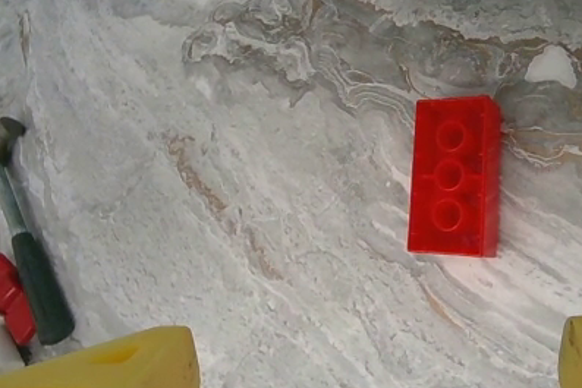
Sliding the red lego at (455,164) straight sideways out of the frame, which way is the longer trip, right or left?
Left.
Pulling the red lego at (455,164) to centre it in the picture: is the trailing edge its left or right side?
Right.
